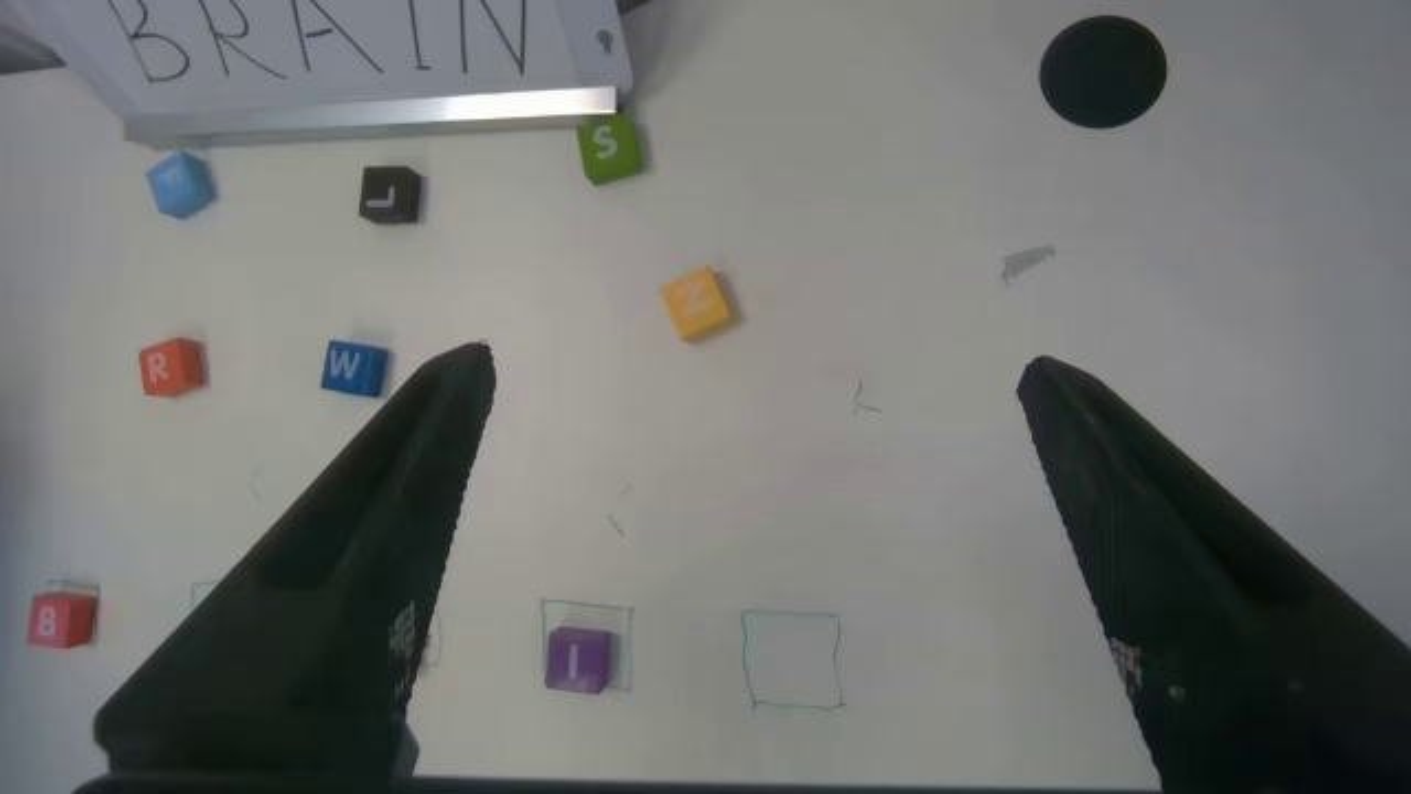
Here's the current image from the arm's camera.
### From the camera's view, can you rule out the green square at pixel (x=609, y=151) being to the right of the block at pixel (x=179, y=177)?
no

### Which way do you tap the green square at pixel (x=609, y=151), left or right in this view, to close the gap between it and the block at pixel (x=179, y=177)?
left

